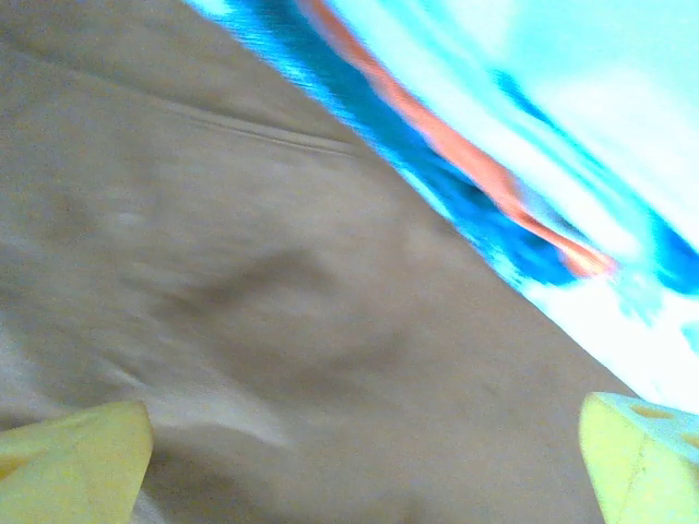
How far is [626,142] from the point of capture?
0.147m

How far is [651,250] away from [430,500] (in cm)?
18.1

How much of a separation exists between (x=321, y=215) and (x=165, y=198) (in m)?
0.075

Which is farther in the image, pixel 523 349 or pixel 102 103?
pixel 523 349

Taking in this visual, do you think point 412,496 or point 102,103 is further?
point 412,496

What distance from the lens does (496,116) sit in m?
0.161

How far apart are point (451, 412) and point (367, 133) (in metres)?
0.168

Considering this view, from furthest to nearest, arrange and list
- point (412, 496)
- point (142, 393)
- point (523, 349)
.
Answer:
point (523, 349), point (412, 496), point (142, 393)

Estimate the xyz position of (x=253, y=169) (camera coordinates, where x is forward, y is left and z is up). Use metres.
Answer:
(0.204, 0.048, 0.045)

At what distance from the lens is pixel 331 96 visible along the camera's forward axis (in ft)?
0.679

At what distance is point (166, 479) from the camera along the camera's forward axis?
187 mm

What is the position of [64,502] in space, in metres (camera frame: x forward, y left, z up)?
(0.068, 0.046, -0.039)

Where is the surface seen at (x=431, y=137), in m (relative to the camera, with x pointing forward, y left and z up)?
(0.205, -0.038, 0.061)

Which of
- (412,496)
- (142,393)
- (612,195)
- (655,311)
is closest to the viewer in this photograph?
(612,195)

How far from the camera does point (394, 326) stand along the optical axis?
0.241 meters

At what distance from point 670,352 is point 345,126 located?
320 mm

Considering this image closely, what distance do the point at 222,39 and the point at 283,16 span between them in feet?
0.098

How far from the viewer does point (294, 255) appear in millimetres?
216

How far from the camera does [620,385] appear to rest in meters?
0.315

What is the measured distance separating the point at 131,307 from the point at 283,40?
13.9 centimetres

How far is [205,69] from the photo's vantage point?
0.191m

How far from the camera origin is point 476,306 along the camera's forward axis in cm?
26.4

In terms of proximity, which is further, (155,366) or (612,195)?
(155,366)
